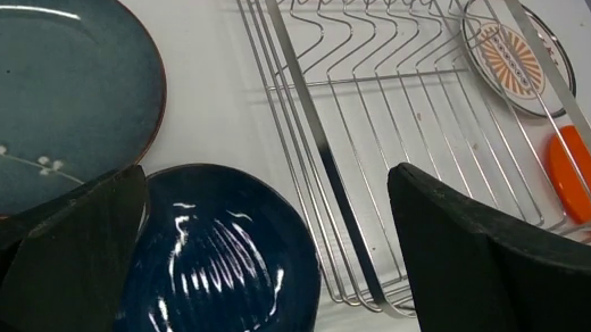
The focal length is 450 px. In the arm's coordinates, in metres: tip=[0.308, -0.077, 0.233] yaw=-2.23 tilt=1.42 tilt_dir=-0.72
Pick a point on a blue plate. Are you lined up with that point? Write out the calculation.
Blue plate: at (224, 285)
Spot straight below the gripper: (172, 273)
Gap right in the picture ≈ 0.038 m
Gap up in the picture ≈ -0.006 m
Picture right, in the arm's axes = (cos(yaw), sin(yaw)) = (cos(-2.23), sin(-2.23)) = (-0.612, -0.790)
Picture up, in the arm's axes = (-sin(yaw), cos(yaw)) = (0.790, -0.612)
Move = gap right · picture right + gap up · picture up = 0.038 · (-0.612, -0.790) + (-0.006) · (0.790, -0.612) = (-0.028, -0.026) m
New position = tip + move = (0.308, -0.077) + (-0.028, -0.026) = (0.280, -0.103) m
Length of the move = √((-0.028)² + (-0.026)²) = 0.038 m
Lined up (within 0.02 m)? 0.038 ≥ 0.02, so no
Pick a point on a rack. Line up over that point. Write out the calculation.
Rack: at (352, 15)
Spot straight below the gripper: (172, 273)
Gap right in the picture ≈ 0.179 m
Gap up in the picture ≈ 0.314 m
Picture right, in the arm's axes = (cos(yaw), sin(yaw)) = (cos(-2.23), sin(-2.23)) = (-0.612, -0.790)
Picture up, in the arm's axes = (-sin(yaw), cos(yaw)) = (0.790, -0.612)
Move = gap right · picture right + gap up · picture up = 0.179 · (-0.612, -0.790) + 0.314 · (0.790, -0.612) = (0.139, -0.334) m
New position = tip + move = (0.308, -0.077) + (0.139, -0.334) = (0.447, -0.411) m
Length of the move = √(0.139² + (-0.334)²) = 0.362 m
Lined up already (within 0.02 m)? 0.362 ≥ 0.02, so no
